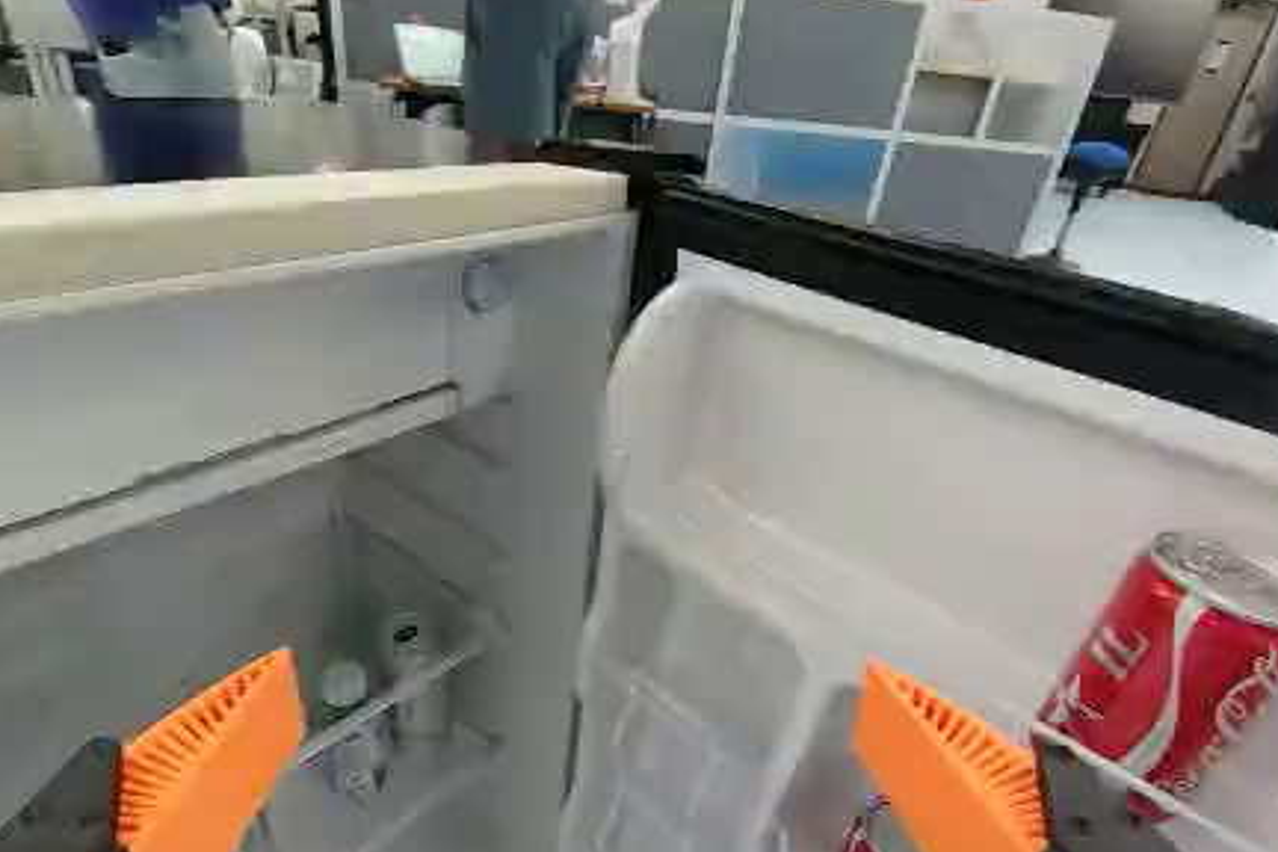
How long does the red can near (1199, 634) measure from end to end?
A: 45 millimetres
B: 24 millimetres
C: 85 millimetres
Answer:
C
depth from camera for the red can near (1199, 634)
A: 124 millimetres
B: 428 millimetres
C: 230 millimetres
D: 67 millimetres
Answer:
C
